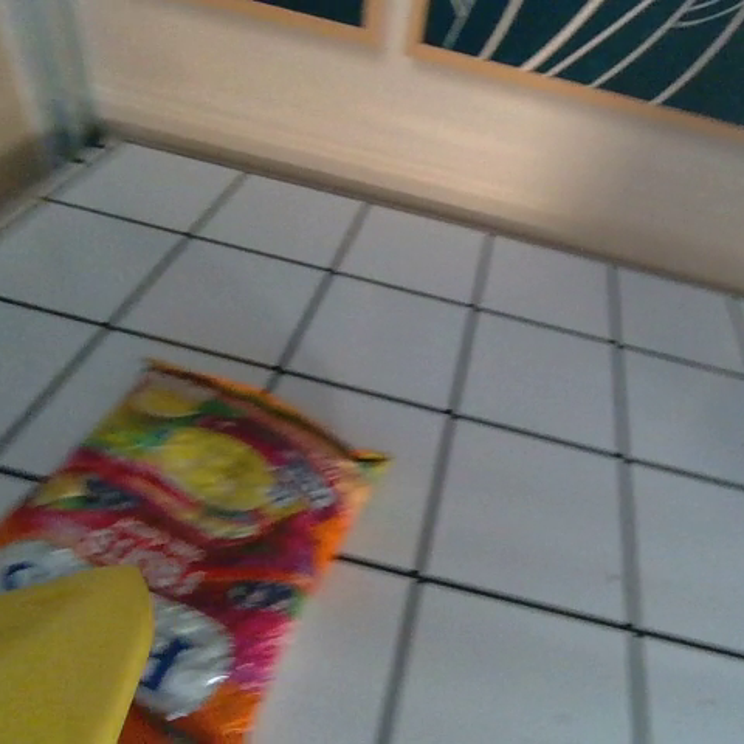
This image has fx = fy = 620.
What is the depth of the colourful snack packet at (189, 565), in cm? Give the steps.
Real size ≈ 11.7 cm
Edges: (39, 486), (296, 622)
Size in pixels = √((296 - 39)² + (622 - 486)²) = 291 px
Depth = focal length · real size / size in pixels = 620 · 11.7 / 291 = 24.9 cm
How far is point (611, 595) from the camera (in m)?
0.283
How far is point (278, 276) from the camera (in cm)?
40.4
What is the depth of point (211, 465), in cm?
25.9
